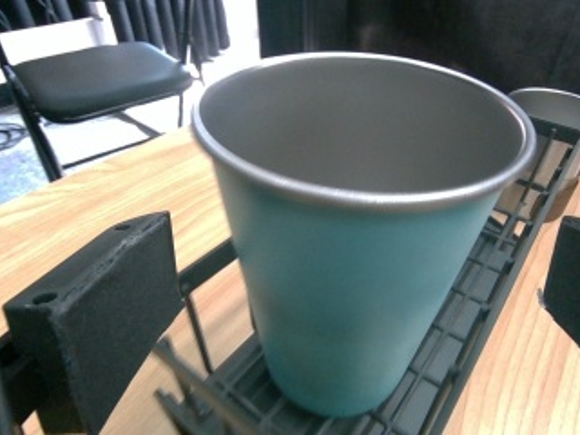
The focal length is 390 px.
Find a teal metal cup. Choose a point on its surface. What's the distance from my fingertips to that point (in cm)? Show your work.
Where the fingertips would meet: pixel (358, 243), depth ≈ 11.4 cm
Teal metal cup: pixel (368, 147), depth ≈ 14.7 cm
Forward = object depth − fingertip depth = 14.7 − 11.4 = 3.3 cm
Right of the fingertips ≈ 0.7 cm
Down from the fingertips ≈ -3.4 cm
Straight-line distance = √(forward² + right² + down²) = √(3.3² + 0.7² + (-3.4)²) = 4.8 cm
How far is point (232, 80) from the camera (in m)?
0.117
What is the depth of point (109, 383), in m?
0.066
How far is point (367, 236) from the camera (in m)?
0.075
